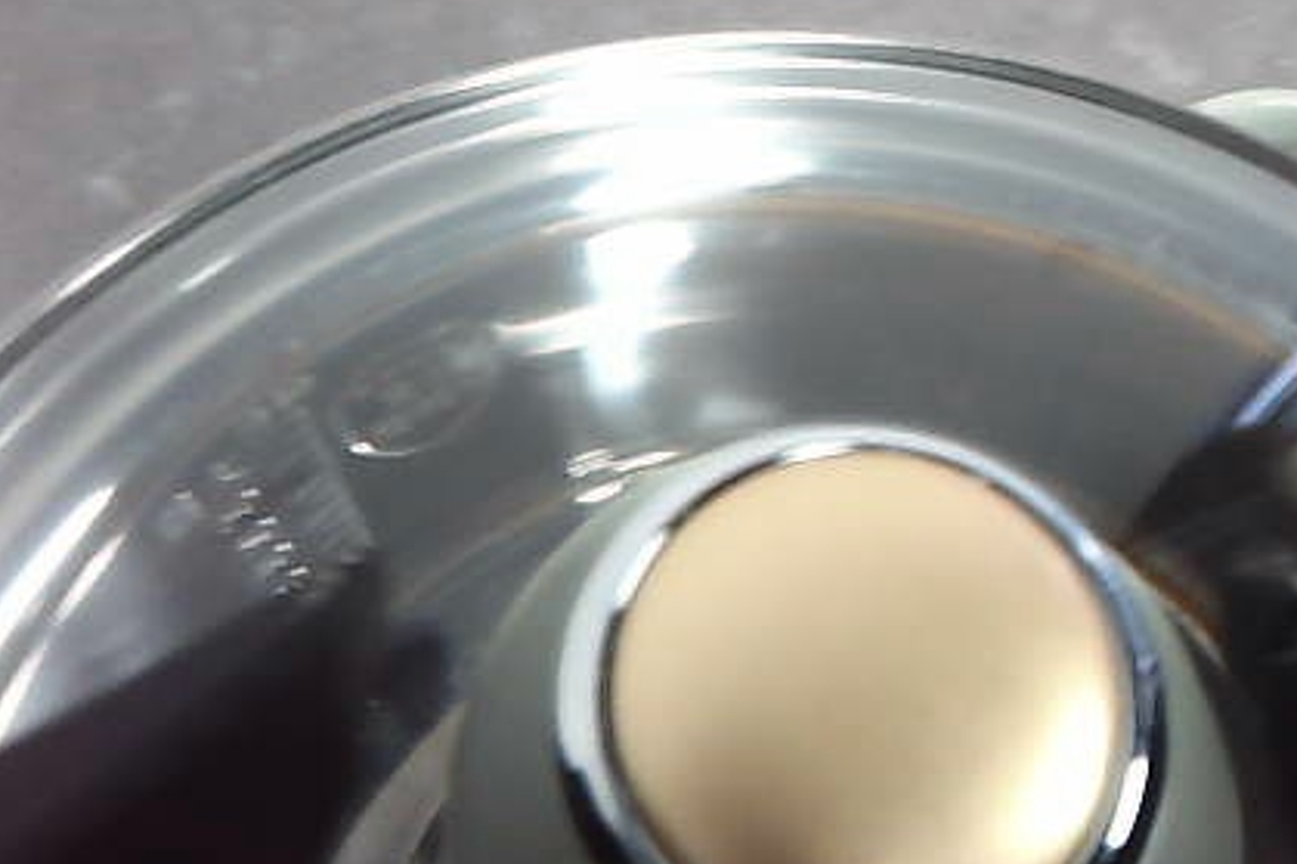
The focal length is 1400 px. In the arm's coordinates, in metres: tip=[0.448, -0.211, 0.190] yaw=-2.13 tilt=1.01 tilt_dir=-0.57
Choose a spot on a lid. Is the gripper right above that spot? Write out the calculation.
Lid: at (385, 363)
Where the gripper would land: (808, 589)
Gap right in the image ≈ -0.052 m
Gap up in the image ≈ 0.042 m
Image right, in the arm's axes = (cos(yaw), sin(yaw)) = (cos(-2.13), sin(-2.13)) = (-0.531, -0.848)
Image up, in the arm's axes = (-sin(yaw), cos(yaw)) = (0.848, -0.531)
Move = gap right × image right + gap up × image up = -0.052 × (-0.531, -0.848) + 0.042 × (0.848, -0.531) = (0.063, 0.022) m
New position = tip + move = (0.448, -0.211) + (0.063, 0.022) = (0.511, -0.189) m
Distance to move = √(0.063² + 0.022²) = 0.067 m
Lined up (within 0.02 m)? 0.067 ≥ 0.02, so no
